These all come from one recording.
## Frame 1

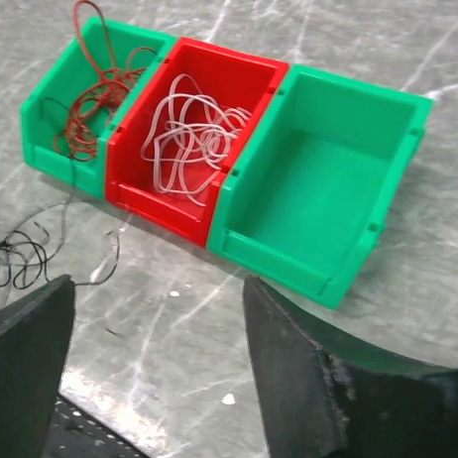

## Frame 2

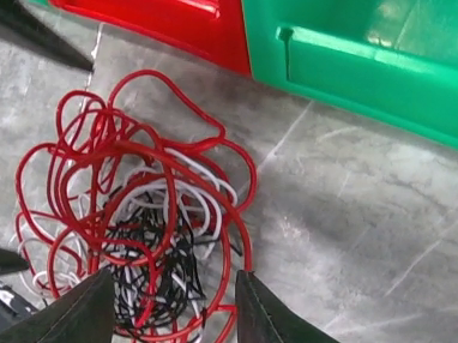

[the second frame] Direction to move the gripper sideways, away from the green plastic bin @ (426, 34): left.
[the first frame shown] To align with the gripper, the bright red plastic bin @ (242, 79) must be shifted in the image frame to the left.
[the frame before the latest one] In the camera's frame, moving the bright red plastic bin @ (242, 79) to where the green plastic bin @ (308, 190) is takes 6.5 cm right, 11.1 cm down and 0.4 cm back.
